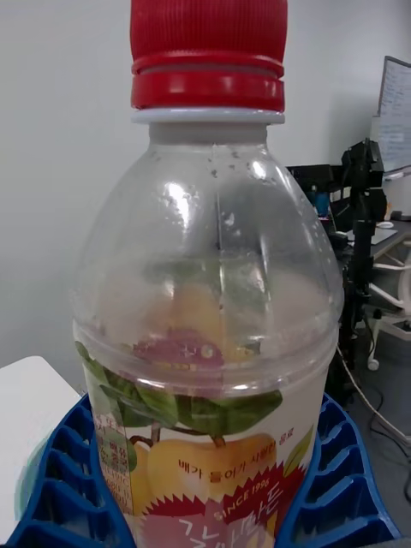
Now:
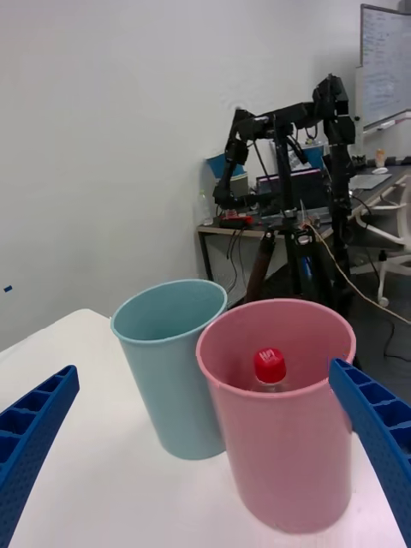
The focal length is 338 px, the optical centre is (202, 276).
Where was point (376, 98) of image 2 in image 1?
[388, 149]
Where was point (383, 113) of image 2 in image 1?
[392, 164]
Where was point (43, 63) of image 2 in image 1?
[41, 64]
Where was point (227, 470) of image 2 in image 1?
out of view
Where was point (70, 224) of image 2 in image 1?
[46, 242]
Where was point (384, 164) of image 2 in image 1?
[390, 218]
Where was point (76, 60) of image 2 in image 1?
[81, 66]
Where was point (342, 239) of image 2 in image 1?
[352, 329]
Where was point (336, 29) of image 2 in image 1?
[357, 75]
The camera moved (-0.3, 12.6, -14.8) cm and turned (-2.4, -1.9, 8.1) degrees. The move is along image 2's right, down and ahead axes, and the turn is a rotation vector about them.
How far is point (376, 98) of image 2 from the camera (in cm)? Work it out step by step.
In image 1: (388, 149)
Lens distortion: small
Without the rotation = (388, 149) rotated by (2.4, 1.9, -8.1) degrees = (385, 103)
Parallax in x = 385 - 376 = 9 px, too small to triangulate
Depth ≈ 296.7 cm
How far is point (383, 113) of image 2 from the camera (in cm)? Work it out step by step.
In image 1: (392, 164)
Lens distortion: small
Without the rotation = (392, 164) rotated by (2.4, 1.9, -8.1) degrees = (391, 118)
Parallax in x = 391 - 383 = 8 px, too small to triangulate
Depth ≈ 312.5 cm
